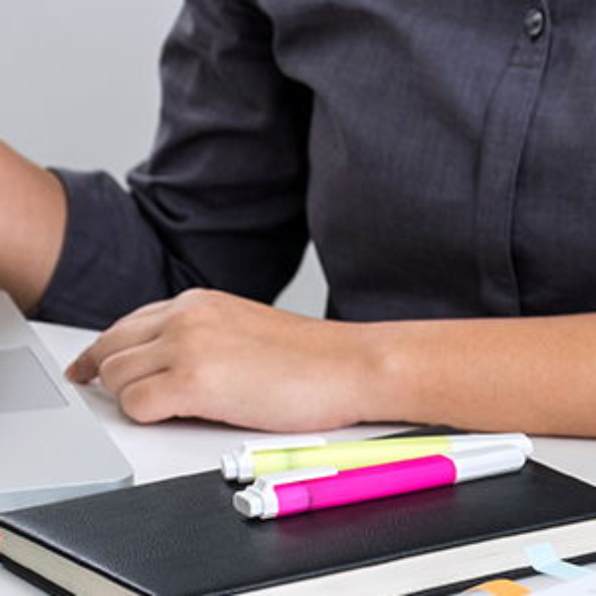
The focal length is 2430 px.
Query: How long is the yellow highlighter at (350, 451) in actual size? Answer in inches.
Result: About 5.2 in
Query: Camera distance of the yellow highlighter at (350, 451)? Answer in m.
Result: About 1.029 m
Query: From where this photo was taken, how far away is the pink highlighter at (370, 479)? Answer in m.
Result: About 0.993 m
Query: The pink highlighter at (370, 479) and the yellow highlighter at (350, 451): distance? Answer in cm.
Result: About 3.8 cm
